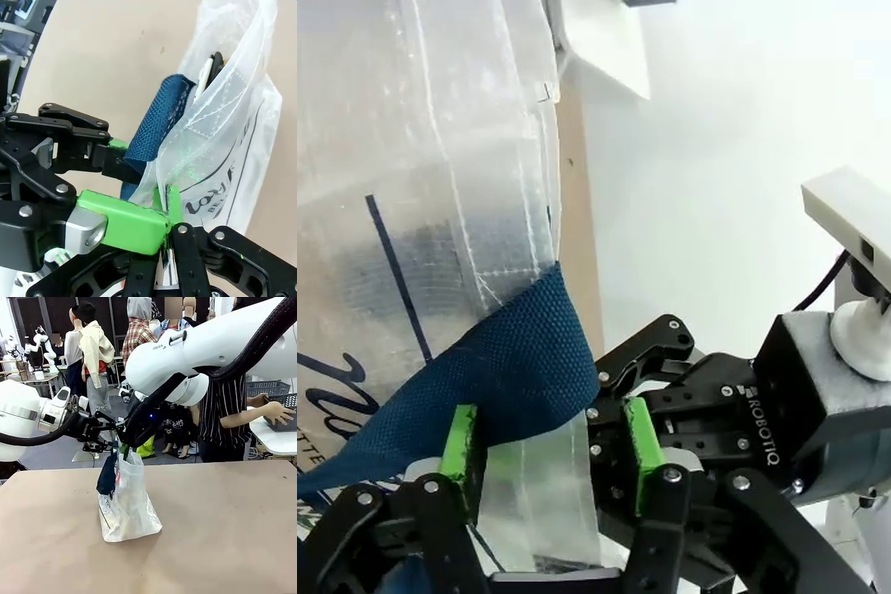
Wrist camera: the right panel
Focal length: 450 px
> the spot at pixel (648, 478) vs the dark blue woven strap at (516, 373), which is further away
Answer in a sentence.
Comparing the dark blue woven strap at (516, 373) and the spot at pixel (648, 478), the more distant object is the dark blue woven strap at (516, 373).
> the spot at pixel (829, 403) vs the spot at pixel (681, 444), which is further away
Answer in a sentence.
Comparing the spot at pixel (681, 444) and the spot at pixel (829, 403), the more distant object is the spot at pixel (681, 444).
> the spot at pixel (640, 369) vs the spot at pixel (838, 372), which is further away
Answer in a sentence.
Comparing the spot at pixel (838, 372) and the spot at pixel (640, 369), the more distant object is the spot at pixel (640, 369).
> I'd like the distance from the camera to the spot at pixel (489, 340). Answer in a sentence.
Relative to the camera, the spot at pixel (489, 340) sits at a depth of 13.0 centimeters.
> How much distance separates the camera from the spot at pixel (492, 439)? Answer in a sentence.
The camera is separated from the spot at pixel (492, 439) by 13.8 centimeters.
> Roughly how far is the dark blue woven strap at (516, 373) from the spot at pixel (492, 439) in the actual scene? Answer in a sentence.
As the crow flies, the dark blue woven strap at (516, 373) to the spot at pixel (492, 439) is 2.7 centimeters.
